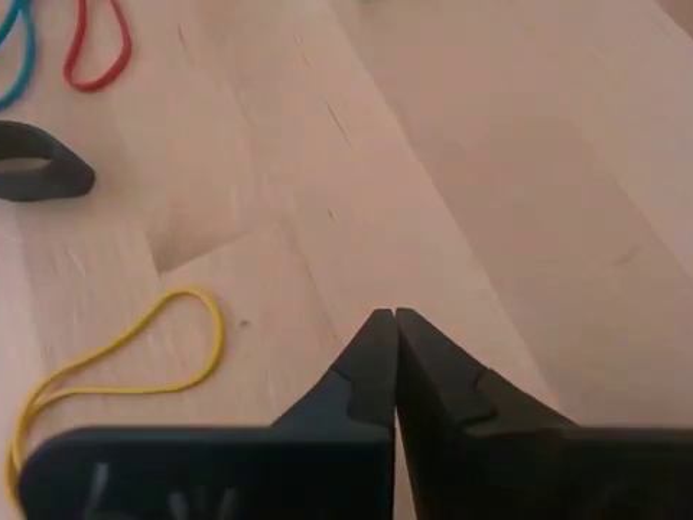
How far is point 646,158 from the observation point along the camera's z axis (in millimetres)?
133

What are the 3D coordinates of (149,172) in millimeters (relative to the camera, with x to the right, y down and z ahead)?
(-70, -31, 165)

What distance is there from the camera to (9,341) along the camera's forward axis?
0.154 m

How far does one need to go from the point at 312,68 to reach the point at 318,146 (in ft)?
0.106

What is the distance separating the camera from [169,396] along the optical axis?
13.7cm

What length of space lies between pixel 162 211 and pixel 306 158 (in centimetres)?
5.3

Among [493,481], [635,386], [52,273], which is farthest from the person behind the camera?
[52,273]

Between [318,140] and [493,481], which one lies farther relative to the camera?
[318,140]

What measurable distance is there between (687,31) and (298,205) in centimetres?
13.3

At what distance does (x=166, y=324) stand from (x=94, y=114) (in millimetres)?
93

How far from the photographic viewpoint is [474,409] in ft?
0.206

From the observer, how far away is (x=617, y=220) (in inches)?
5.10

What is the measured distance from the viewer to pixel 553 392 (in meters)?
0.119

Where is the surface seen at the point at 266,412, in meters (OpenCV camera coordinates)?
(-0.022, 0.042, 0.130)

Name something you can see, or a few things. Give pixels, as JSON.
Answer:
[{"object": "yellow band", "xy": [120, 367]}]

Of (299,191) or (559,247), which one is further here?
(299,191)

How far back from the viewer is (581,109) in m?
0.142

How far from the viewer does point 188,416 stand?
134mm
